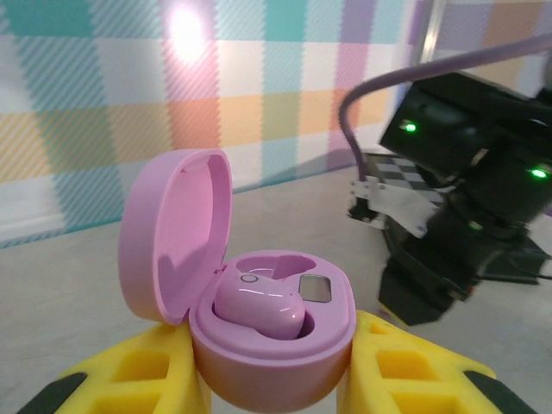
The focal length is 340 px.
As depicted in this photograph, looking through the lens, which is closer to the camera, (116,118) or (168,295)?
(168,295)

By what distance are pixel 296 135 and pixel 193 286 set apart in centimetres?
63.1

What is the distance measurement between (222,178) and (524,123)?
0.215 meters

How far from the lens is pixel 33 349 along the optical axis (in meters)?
0.311

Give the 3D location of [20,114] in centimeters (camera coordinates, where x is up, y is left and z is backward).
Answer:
(12.0, 32.1, -42.9)

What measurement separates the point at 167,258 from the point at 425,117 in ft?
0.687

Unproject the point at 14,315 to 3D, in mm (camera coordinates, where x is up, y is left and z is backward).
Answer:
(-111, 267, -348)

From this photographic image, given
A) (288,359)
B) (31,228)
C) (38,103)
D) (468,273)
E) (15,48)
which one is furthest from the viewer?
(31,228)

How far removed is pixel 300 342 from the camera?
65mm

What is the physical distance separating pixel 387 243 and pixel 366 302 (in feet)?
0.426

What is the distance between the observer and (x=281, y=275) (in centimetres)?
11.0

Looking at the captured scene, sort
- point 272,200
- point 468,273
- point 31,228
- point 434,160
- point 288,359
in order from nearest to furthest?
1. point 288,359
2. point 434,160
3. point 468,273
4. point 31,228
5. point 272,200

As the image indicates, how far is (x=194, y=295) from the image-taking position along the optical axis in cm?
8.8

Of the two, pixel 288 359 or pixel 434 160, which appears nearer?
pixel 288 359

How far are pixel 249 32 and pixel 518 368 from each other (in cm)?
56.9

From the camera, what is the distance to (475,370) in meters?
0.061

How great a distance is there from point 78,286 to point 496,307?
1.584 feet

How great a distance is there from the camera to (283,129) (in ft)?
2.208

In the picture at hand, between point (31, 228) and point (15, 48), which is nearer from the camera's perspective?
point (15, 48)

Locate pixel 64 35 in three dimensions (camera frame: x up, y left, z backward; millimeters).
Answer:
(218, 262, -424)

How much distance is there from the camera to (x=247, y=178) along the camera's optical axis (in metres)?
0.668

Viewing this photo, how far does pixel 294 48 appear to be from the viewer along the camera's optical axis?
2.017 feet

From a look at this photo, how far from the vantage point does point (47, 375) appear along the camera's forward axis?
28.9 cm
